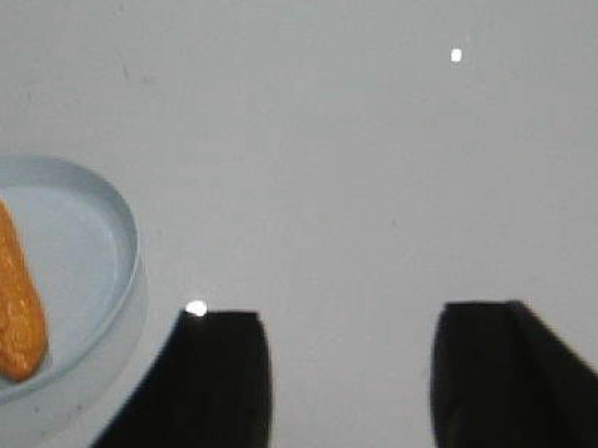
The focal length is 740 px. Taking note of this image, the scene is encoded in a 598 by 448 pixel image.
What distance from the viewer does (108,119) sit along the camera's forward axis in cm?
58.7

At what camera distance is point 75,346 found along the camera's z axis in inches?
18.11

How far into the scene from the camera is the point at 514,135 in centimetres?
58.1

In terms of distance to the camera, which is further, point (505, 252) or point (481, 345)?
point (505, 252)

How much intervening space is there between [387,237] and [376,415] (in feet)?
0.43

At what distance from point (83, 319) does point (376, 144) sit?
24.9 centimetres

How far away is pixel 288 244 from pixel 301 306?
0.05 metres

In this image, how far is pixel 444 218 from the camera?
525 millimetres

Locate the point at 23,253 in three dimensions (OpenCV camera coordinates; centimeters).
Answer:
(-17.7, 1.8, 49.2)

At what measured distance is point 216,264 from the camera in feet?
1.64

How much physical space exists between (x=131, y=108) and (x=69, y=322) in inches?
7.75

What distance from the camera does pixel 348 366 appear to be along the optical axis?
1.483 feet

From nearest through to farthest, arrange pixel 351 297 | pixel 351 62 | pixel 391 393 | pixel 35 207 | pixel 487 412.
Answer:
pixel 487 412, pixel 391 393, pixel 351 297, pixel 35 207, pixel 351 62

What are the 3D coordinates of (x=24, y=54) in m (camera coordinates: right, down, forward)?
(-0.234, -0.145, 0.636)

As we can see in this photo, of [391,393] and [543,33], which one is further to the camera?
[543,33]

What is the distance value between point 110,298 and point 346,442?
17.4 cm

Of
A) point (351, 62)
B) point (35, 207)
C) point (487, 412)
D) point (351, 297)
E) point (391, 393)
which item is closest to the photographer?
point (487, 412)

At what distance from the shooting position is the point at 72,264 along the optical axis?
497 millimetres

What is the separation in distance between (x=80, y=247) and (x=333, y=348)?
184mm

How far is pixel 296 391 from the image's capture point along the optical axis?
17.38 inches

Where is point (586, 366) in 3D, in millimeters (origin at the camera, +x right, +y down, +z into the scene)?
(38, 19, 98)

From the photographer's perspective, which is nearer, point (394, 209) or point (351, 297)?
point (351, 297)

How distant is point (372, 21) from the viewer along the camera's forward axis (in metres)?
0.68
